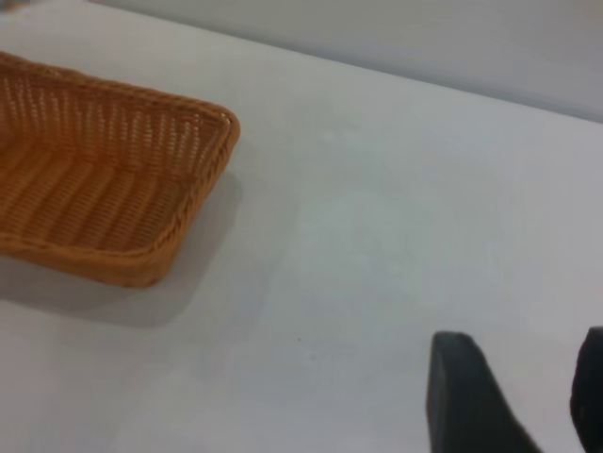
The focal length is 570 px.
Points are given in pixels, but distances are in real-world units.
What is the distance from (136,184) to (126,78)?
192mm

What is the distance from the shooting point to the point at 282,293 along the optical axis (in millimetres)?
528

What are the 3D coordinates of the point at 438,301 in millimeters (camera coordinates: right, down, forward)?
(132, 66, 536)

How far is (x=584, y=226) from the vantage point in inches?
24.17

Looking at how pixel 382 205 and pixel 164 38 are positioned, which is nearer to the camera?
pixel 382 205

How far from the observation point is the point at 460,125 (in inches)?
27.71

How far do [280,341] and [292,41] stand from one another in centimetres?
45.7

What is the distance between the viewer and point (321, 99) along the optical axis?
2.335 ft

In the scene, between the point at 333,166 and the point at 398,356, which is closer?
the point at 398,356

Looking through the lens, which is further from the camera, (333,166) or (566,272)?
(333,166)

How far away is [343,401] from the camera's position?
1.532ft

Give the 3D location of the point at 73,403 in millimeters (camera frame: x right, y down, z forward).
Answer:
(-173, 134, 448)

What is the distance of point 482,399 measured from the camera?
3.82 inches

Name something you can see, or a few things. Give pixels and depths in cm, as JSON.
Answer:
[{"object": "yellow basket", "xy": [105, 180], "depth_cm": 57.8}]

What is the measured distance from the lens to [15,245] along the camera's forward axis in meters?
0.431

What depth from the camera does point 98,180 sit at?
1.895 feet

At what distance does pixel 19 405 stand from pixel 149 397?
0.319 ft

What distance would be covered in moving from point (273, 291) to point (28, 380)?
21.3 cm
